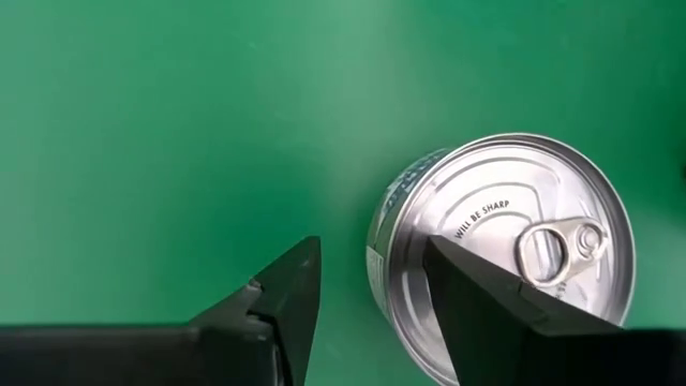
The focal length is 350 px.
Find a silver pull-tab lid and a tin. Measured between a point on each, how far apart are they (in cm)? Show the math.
Silver pull-tab lid: pixel (580, 232), depth ≈ 11.3 cm
Tin: pixel (508, 193), depth ≈ 11.1 cm
Gap across the image ≈ 2.7 cm
Depth gap = 11.3 - 11.1 = 0.2 cm
Total distance = √(gap across the image² + depth gap²) = √(2.7² + 0.2²) = 2.7 cm
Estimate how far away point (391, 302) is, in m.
0.11
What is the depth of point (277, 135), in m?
0.13
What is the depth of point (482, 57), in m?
0.14
